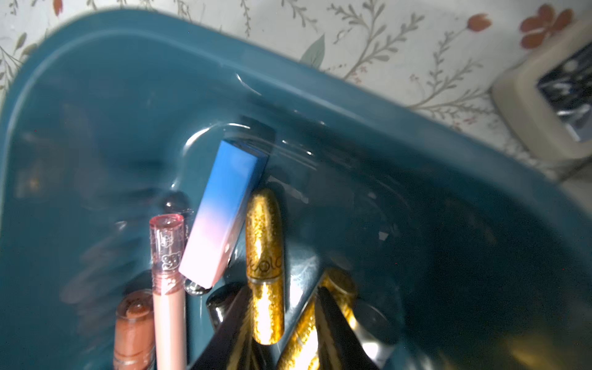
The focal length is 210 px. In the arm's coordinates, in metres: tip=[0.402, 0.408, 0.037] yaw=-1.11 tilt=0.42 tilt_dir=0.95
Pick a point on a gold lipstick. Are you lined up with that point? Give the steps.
Gold lipstick: at (264, 221)
Where the gripper would land: (294, 277)
Error right in the image ≈ -0.012 m
Error up in the image ≈ 0.033 m
Image right, in the arm's axes = (cos(yaw), sin(yaw)) = (cos(-1.11), sin(-1.11)) = (0.445, -0.896)
Image up, in the arm's axes = (-sin(yaw), cos(yaw)) = (0.896, 0.445)
Move = error right · image right + error up · image up = -0.012 · (0.445, -0.896) + 0.033 · (0.896, 0.445) = (0.024, 0.025) m
Target = tip + move = (0.402, 0.408) + (0.024, 0.025) = (0.426, 0.433) m
Length of the move = √(0.024² + 0.025²) = 0.035 m
Lined up (within 0.02 m)? 0.035 ≥ 0.02, so no
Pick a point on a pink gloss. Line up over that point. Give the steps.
Pink gloss: at (167, 228)
Where the gripper would land: (294, 277)
Error right in the image ≈ -0.066 m
Error up in the image ≈ 0.025 m
Image right, in the arm's axes = (cos(yaw), sin(yaw)) = (cos(-1.11), sin(-1.11)) = (0.445, -0.896)
Image up, in the arm's axes = (-sin(yaw), cos(yaw)) = (0.896, 0.445)
Move = error right · image right + error up · image up = -0.066 · (0.445, -0.896) + 0.025 · (0.896, 0.445) = (-0.007, 0.070) m
Target = tip + move = (0.402, 0.408) + (-0.007, 0.070) = (0.395, 0.478) m
Length of the move = √((-0.007)² + 0.070²) = 0.070 m
Lined up to begin with (within 0.02 m)? 0.070 ≥ 0.02, so no
